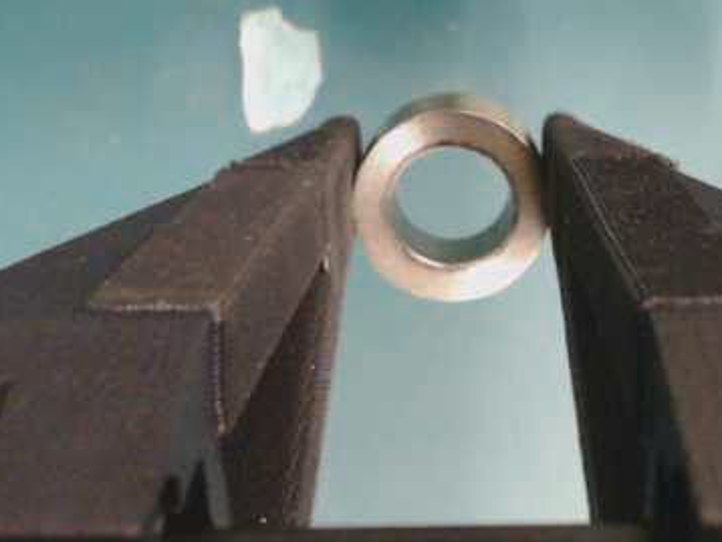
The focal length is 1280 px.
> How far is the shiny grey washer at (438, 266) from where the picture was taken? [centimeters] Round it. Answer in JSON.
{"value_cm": 16}
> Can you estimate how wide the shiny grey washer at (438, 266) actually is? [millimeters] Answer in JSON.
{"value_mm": 23}
